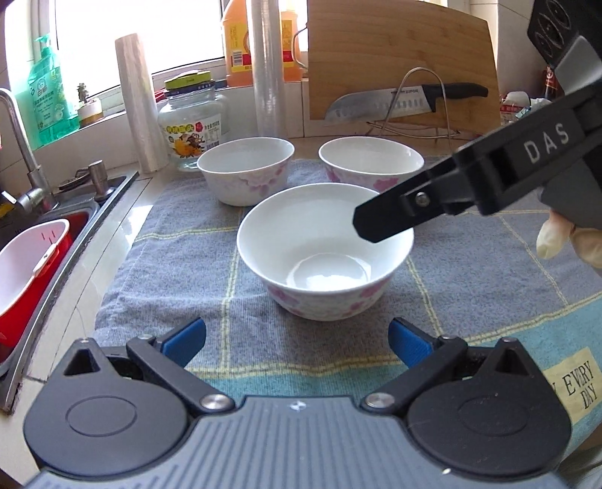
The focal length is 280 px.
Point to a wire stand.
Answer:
(406, 100)

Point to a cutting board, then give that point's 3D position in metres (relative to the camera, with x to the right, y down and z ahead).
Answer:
(399, 56), at (0.158, -0.307, 0.343)

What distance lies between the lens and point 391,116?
376 millimetres

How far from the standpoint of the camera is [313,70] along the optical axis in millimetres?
359

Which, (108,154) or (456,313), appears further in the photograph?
(108,154)

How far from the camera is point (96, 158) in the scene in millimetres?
442

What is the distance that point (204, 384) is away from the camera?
0.07 metres

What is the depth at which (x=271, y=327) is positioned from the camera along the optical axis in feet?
0.55

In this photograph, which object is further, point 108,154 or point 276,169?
point 108,154

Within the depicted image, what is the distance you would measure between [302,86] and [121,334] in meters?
0.45

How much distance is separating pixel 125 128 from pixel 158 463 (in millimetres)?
556

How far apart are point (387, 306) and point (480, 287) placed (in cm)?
8.8

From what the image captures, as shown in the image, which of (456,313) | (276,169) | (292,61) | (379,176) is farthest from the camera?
(292,61)

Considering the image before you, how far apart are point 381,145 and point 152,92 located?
13.97 inches

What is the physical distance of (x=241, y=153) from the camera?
1.049ft

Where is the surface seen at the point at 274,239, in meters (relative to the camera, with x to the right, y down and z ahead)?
(-0.018, -0.008, 0.196)

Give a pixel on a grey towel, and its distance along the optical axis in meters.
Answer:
(470, 263), 0.215 meters

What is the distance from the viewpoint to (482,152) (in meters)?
0.05

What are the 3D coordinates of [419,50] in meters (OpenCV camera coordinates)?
(0.194, -0.325, 0.337)

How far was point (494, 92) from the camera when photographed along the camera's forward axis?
0.35 metres
